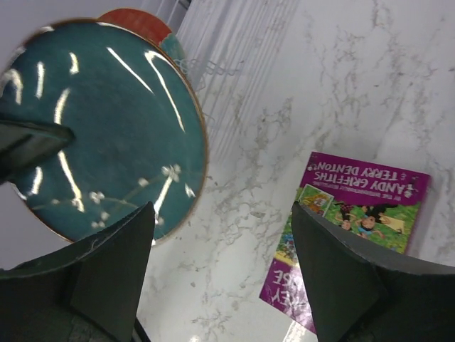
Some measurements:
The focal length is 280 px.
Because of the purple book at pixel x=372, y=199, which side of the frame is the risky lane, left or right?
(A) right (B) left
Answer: A
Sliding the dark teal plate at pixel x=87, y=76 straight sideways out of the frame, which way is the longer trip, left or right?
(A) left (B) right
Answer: B
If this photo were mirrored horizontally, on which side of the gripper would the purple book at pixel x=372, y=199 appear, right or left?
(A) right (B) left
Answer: B
